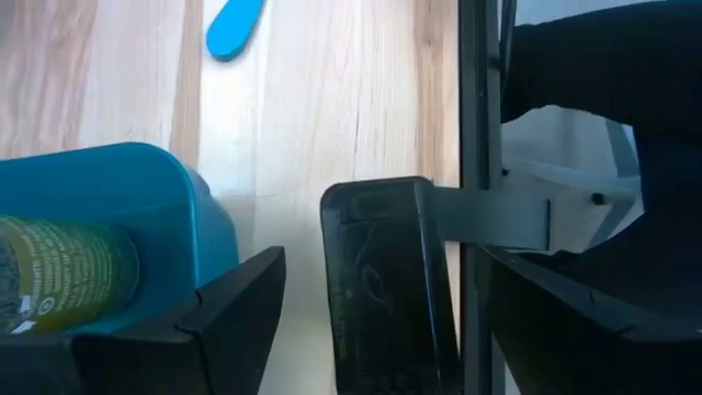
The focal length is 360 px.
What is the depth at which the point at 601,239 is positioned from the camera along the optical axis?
0.934 meters

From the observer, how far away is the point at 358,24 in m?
0.185

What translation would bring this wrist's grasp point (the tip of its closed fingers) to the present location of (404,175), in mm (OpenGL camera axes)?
(15, 32, -67)

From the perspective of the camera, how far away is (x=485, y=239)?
0.167 m

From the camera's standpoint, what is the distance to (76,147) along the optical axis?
169 mm

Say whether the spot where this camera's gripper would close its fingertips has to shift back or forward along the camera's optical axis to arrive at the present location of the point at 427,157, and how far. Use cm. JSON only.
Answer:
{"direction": "forward", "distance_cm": 6.9}

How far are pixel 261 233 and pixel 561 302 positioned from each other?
131 mm

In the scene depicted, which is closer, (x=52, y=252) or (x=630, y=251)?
(x=52, y=252)

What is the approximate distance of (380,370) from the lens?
8.8 centimetres

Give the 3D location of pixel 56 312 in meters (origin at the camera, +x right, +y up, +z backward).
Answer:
(-0.095, -0.036, -0.113)

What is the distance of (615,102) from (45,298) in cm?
62.9

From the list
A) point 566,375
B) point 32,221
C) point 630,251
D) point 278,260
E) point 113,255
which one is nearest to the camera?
point 566,375

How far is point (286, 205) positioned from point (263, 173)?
0.019 m

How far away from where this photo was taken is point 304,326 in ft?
0.544

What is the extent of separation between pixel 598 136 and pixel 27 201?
1.215m

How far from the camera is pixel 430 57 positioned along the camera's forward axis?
18.5cm

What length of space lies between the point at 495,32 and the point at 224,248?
0.174 m

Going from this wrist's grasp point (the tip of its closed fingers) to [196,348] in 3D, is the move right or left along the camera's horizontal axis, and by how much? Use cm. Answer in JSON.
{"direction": "left", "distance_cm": 3.5}

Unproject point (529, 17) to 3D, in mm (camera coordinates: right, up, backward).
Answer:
(561, 586, -1121)

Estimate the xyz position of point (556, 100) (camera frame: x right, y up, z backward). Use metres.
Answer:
(0.316, 0.156, -0.548)

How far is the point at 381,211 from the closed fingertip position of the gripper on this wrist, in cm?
2.4

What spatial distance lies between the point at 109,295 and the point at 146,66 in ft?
0.365

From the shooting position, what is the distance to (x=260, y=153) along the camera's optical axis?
174mm

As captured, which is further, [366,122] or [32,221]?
[366,122]

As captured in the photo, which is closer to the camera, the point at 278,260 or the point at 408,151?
the point at 278,260

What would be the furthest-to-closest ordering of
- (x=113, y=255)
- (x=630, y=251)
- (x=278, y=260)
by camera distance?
(x=630, y=251)
(x=113, y=255)
(x=278, y=260)

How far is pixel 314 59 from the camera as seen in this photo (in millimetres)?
181
